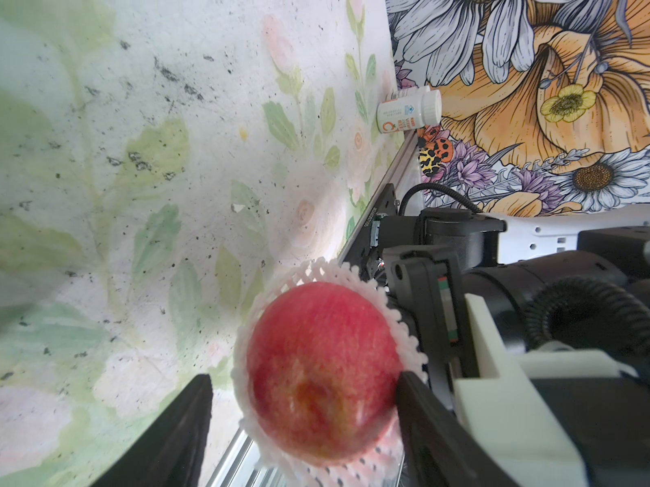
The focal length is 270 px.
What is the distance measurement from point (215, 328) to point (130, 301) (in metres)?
0.061

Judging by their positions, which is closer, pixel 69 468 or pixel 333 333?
pixel 333 333

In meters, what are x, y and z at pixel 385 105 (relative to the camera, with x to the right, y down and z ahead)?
(0.087, -0.191, 0.403)

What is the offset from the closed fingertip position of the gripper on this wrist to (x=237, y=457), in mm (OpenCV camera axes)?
(-61, 106, 114)

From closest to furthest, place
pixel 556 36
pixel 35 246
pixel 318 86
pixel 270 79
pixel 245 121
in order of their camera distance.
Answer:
pixel 35 246, pixel 245 121, pixel 270 79, pixel 318 86, pixel 556 36

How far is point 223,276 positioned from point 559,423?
0.579ft

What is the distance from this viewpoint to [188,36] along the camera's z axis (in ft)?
0.517

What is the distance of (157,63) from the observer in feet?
0.471

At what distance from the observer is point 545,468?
6.6 centimetres

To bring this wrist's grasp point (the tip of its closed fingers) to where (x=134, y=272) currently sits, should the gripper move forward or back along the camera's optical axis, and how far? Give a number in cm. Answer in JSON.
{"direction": "forward", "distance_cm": 4.4}

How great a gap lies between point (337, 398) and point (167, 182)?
0.461ft

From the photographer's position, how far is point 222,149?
0.183 m

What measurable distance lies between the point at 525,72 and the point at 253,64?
19.50 inches

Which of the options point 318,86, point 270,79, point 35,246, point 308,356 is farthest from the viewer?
point 318,86

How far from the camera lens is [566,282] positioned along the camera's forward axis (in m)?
0.131

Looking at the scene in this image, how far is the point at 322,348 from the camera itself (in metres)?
0.086

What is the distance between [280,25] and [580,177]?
1.976 feet

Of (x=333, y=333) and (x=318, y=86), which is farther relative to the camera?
(x=318, y=86)

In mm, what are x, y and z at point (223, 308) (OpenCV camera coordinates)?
(-73, 43, 191)

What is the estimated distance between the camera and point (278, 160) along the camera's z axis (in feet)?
0.759

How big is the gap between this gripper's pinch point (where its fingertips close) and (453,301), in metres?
0.086

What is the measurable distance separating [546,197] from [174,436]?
720mm

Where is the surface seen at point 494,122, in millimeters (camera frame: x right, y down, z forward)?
(319, -216, 537)

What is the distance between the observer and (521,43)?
453 millimetres

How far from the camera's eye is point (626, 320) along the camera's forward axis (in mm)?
106

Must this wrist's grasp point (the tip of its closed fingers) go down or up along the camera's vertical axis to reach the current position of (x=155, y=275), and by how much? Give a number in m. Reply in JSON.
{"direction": "up", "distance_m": 0.031}

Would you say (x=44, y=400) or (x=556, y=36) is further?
(x=556, y=36)
